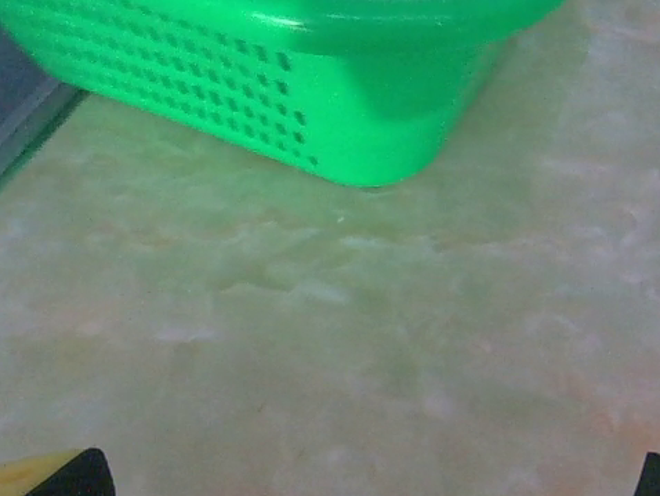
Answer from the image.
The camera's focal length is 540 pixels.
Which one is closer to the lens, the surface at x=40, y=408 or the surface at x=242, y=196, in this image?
It's the surface at x=40, y=408.
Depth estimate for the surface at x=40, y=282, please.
Close to 0.200 m.
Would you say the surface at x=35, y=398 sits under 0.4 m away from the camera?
Yep.
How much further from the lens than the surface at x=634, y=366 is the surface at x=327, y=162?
I'd say 0.030 m.
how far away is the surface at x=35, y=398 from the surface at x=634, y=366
Straight line: 0.192 m.
